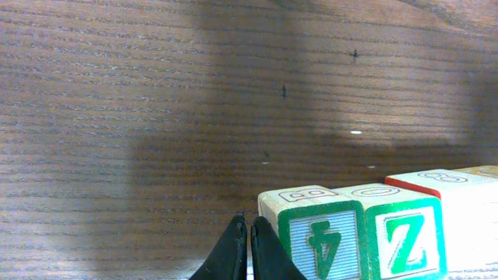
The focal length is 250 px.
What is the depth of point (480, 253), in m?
0.090
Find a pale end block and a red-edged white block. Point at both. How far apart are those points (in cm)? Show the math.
Pale end block: at (315, 217), depth ≈ 7.9 cm
Red-edged white block: at (465, 191), depth ≈ 8.8 cm
Difference in the image plane ≈ 5.6 cm
Depth difference = 8.8 − 7.9 = 0.9 cm
Total distance = √(difference in the image plane² + depth difference²) = √(5.6² + 0.9²) = 5.7 cm
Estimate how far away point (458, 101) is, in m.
0.125
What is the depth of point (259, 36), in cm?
10.7
